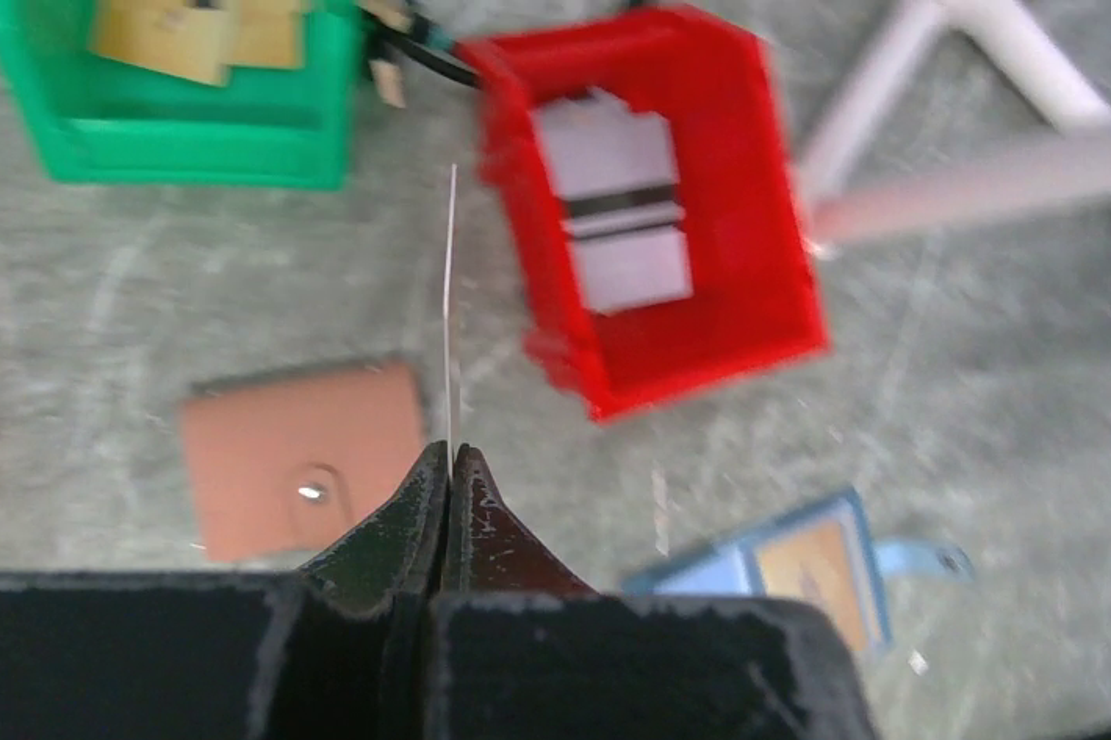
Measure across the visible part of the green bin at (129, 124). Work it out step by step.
True span ~ 12.1 cm
Edges: (14, 94), (349, 94)
Apparent span = 349 - 14 = 335 px
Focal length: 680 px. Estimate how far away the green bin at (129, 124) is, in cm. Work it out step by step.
Depth = focal length * true span / apparent span = 680 * 12.1 / 335 = 24.6 cm
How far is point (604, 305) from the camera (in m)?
0.354
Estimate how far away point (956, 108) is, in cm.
40.8
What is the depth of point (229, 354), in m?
0.322
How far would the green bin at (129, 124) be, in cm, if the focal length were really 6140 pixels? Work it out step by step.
Depth = focal length * true span / apparent span = 6140 * 12.1 / 335 = 221.8 cm
